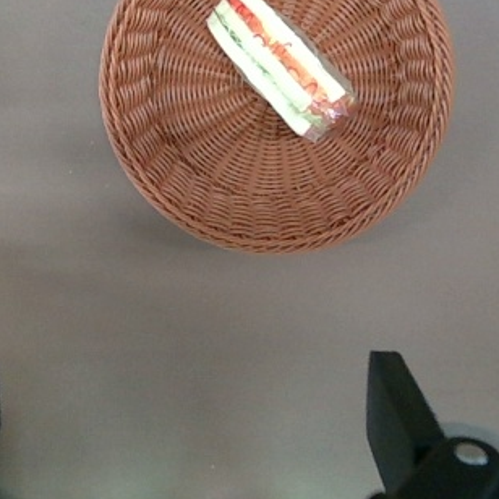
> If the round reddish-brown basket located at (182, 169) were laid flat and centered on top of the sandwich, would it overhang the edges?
yes
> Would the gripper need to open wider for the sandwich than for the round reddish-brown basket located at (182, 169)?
no
